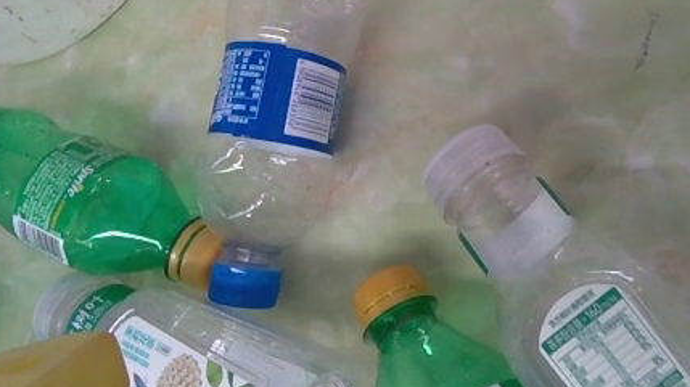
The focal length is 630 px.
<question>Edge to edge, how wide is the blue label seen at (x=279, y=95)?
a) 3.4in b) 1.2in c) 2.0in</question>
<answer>c)</answer>
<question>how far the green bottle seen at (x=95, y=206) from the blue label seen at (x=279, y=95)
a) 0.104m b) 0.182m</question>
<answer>a)</answer>
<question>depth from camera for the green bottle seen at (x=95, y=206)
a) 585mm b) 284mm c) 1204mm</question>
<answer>b)</answer>
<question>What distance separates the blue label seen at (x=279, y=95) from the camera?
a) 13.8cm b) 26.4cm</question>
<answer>b)</answer>
